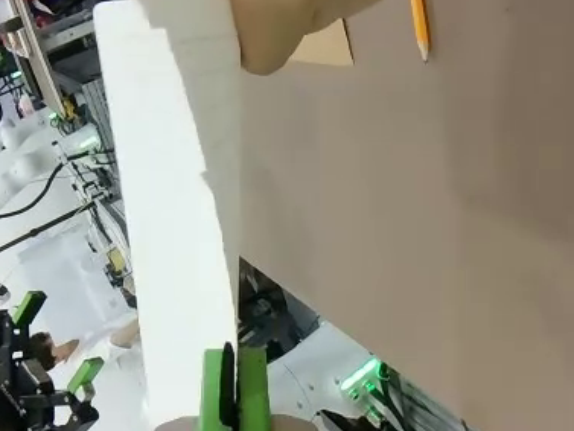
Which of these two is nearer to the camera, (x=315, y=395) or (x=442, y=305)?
(x=442, y=305)

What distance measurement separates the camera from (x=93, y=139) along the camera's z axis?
2.19 metres

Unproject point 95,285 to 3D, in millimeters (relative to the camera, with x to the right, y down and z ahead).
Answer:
(-986, 360, 2708)

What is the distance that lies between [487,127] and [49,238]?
2.63 m

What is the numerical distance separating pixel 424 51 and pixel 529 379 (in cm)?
25.3

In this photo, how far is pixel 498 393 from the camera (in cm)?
42.6

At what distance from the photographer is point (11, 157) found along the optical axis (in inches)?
85.66

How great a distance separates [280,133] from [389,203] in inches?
6.15

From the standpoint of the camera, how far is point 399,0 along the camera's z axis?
33.1cm

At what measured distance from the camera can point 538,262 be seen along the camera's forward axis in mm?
331

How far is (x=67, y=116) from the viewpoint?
2176mm

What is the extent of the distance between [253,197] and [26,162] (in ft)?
6.01

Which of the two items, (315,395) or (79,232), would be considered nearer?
(315,395)

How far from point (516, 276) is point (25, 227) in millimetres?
2709

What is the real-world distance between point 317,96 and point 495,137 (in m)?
0.19

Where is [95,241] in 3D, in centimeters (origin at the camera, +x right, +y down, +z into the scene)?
(-96.4, 12.8, 266.2)

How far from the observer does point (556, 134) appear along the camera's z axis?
27.6cm

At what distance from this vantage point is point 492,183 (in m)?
0.34

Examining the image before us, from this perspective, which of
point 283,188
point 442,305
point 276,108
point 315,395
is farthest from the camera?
point 315,395

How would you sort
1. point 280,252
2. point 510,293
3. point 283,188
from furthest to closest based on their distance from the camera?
point 280,252 > point 283,188 > point 510,293

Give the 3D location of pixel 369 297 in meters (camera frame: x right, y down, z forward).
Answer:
(0.084, 0.083, 0.554)

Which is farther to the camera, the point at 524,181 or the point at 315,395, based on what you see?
the point at 315,395

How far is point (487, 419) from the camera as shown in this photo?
0.45 metres
